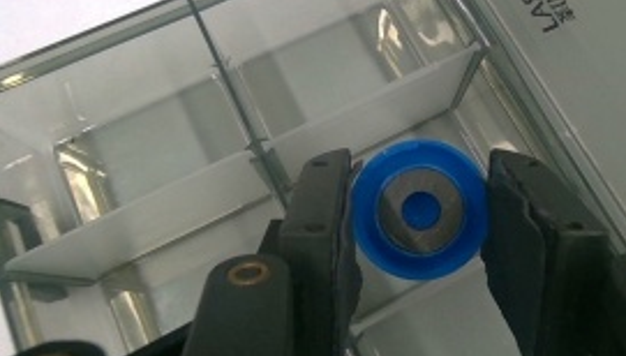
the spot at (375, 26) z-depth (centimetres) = 17.7
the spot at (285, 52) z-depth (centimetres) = 17.7
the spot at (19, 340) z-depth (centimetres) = 12.1
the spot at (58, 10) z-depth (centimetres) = 18.9
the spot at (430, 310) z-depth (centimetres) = 15.2
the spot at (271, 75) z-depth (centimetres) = 17.5
